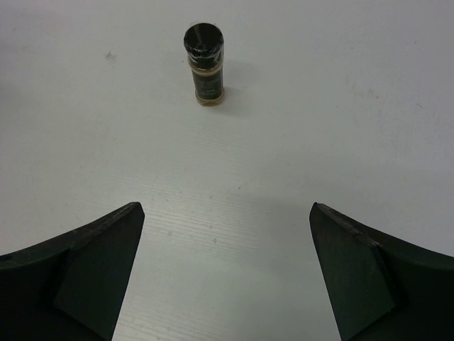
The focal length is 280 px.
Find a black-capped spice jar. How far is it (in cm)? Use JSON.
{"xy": [203, 39], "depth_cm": 27.8}
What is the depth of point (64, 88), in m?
0.387
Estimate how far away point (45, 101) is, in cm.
38.0
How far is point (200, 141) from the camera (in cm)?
35.6
